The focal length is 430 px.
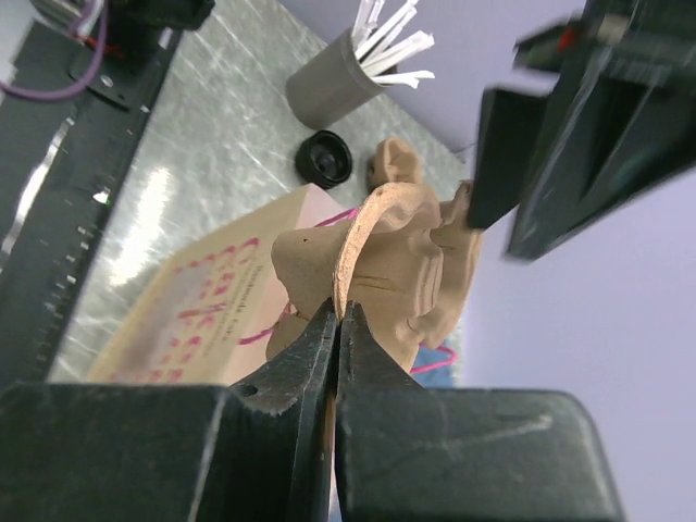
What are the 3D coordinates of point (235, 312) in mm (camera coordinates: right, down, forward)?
(-81, 36, 287)

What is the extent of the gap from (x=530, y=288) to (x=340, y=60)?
0.563 m

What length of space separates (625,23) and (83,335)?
50.0 centimetres

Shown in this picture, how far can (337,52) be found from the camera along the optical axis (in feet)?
2.054

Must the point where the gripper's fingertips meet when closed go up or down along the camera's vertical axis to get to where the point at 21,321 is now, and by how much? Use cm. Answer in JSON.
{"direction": "down", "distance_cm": 4.1}

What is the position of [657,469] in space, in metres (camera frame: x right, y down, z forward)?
(0.437, 0.305, 0.612)

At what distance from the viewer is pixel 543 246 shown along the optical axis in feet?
0.593

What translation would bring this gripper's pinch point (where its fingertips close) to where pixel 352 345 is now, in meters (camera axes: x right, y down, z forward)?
(0.005, 0.002, -0.049)

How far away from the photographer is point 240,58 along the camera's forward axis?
2.147 ft

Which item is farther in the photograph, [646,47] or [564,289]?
[564,289]

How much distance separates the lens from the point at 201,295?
1.147 feet

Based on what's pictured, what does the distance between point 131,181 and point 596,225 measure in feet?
2.564

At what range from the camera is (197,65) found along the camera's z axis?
59.8 centimetres

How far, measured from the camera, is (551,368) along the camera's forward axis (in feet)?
2.528

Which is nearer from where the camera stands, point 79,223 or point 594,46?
point 594,46

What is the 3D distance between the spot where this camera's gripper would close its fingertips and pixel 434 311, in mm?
103

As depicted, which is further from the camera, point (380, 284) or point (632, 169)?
point (380, 284)

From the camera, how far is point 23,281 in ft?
1.340

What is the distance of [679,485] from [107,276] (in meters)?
0.790

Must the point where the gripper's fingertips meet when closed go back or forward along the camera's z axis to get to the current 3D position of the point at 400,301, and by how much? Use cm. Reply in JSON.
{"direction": "forward", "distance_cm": 6.2}

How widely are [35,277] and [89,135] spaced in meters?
0.170

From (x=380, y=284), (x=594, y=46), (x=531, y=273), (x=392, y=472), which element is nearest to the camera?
(x=392, y=472)

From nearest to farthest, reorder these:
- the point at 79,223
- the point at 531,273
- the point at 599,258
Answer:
the point at 79,223, the point at 599,258, the point at 531,273

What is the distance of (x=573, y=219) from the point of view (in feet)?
0.576

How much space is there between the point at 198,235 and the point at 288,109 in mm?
282

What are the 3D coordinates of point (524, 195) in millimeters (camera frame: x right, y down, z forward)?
(69, -26, 174)

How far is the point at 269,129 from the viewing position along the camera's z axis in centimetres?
66.5
